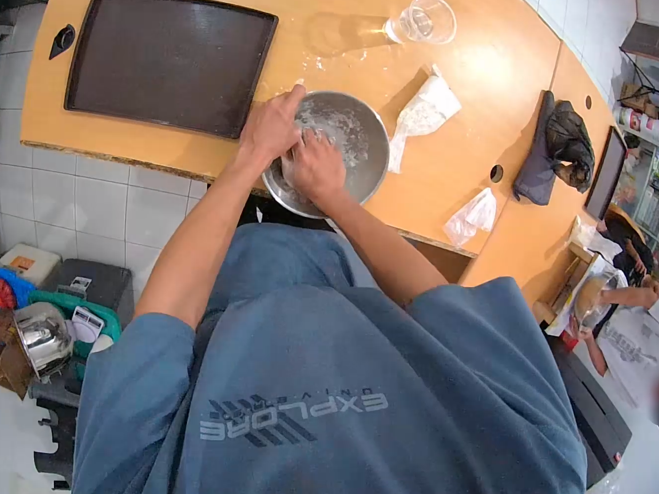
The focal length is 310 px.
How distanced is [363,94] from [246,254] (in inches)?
14.30

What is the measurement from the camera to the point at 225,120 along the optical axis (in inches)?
18.79

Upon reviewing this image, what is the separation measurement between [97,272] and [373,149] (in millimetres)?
1337

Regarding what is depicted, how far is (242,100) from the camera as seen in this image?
0.467 meters

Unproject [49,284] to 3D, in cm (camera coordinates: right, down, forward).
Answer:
(-117.3, 15.9, 86.5)

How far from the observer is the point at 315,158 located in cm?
48.6

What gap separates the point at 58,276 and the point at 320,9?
4.676 ft

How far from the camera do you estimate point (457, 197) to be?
68.2 cm

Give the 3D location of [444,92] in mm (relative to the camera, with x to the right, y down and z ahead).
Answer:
(233, -301, 515)

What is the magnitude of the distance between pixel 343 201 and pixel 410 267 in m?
0.167

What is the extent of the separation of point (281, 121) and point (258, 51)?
0.165 meters

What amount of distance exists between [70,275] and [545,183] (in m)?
1.814

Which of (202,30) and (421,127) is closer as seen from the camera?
(202,30)

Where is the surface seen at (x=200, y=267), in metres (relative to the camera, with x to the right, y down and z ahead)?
(-0.137, 0.022, 0.305)

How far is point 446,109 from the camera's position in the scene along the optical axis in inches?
20.85

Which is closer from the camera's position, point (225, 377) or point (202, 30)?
point (225, 377)

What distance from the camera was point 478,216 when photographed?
68.9 centimetres

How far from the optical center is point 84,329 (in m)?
0.873

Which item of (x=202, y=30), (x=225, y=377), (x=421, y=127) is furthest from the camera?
(x=421, y=127)

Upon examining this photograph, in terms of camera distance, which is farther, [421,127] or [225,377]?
[421,127]

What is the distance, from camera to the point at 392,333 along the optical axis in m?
0.281

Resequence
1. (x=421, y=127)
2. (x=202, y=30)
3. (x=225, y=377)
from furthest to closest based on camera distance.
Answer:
(x=421, y=127), (x=202, y=30), (x=225, y=377)

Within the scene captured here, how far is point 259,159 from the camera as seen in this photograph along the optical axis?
1.336 ft
